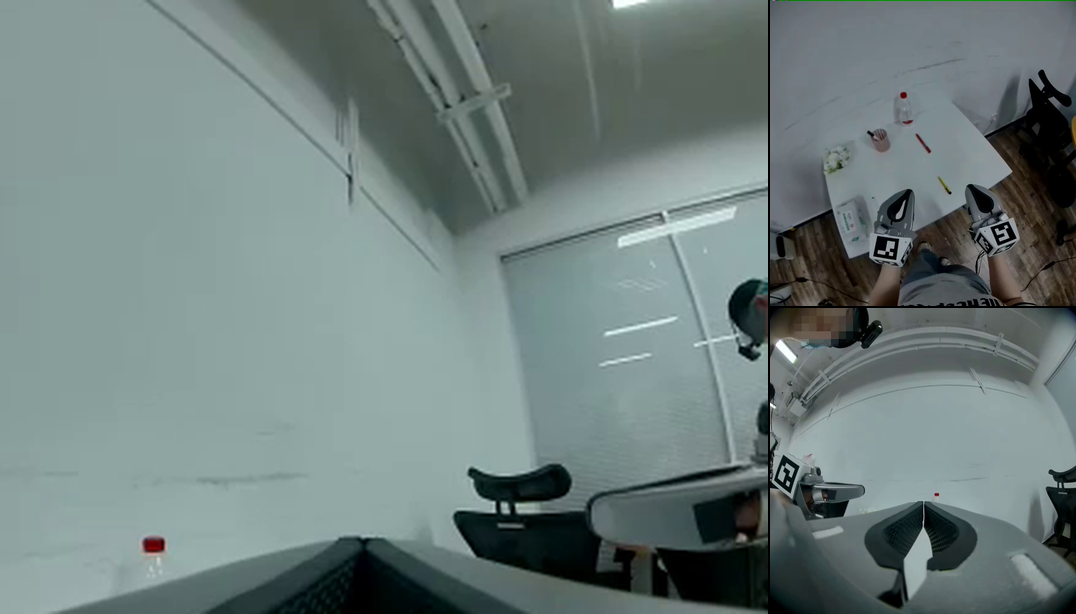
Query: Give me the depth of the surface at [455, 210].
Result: Approx. 8.8 feet
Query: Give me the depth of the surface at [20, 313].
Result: Approx. 1.2 feet
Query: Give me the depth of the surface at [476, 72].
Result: Approx. 5.2 feet
